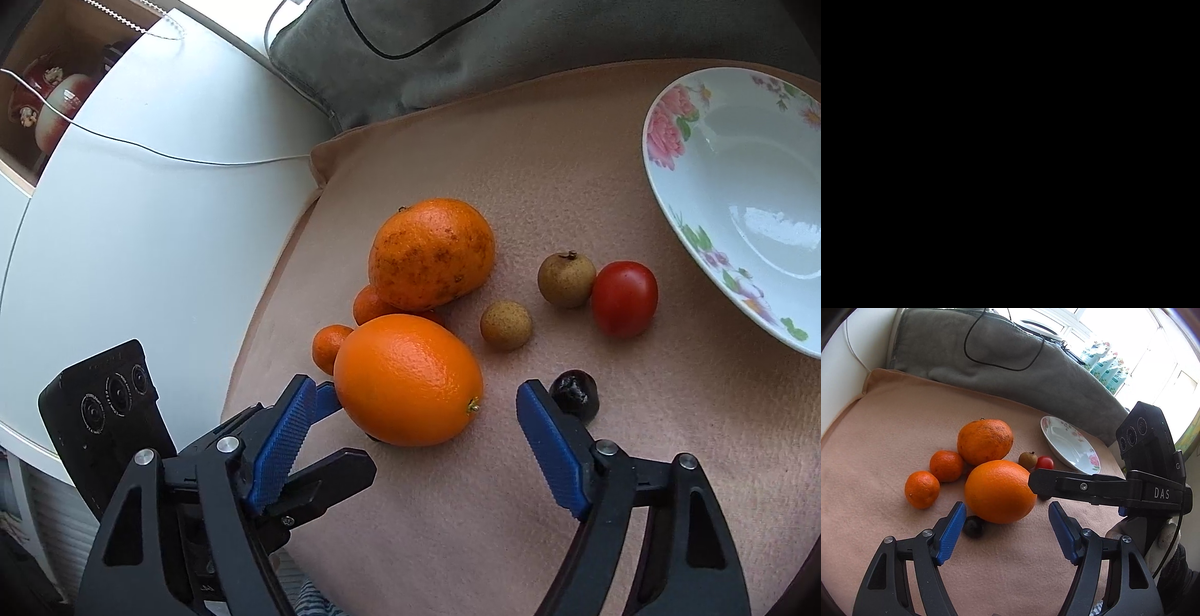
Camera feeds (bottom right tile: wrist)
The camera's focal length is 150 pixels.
- closer to viewer the peach blanket at (x=892, y=431) vs the floral bowl at (x=1060, y=436): peach blanket
- the rougher big orange at (x=985, y=442) distance from viewpoint (mm): 151
- spatial distance the peach blanket at (x=892, y=431) to the surface at (x=1080, y=400) (mm): 443
- distance camera to the grey padded backrest at (x=1011, y=364) (mm): 264
- the surface at (x=934, y=518) depth from viewpoint (mm): 128
